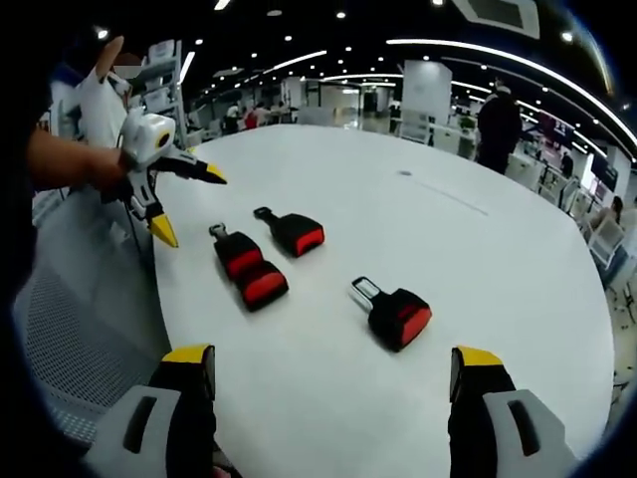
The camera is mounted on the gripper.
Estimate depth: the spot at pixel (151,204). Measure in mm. 213 millimetres.
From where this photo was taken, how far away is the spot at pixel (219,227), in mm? 340 millimetres.
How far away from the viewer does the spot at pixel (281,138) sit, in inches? 38.9 inches.
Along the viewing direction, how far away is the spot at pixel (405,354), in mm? 174 millimetres.
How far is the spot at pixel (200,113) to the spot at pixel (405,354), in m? 6.582 metres.
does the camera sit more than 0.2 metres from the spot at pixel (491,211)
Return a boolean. True
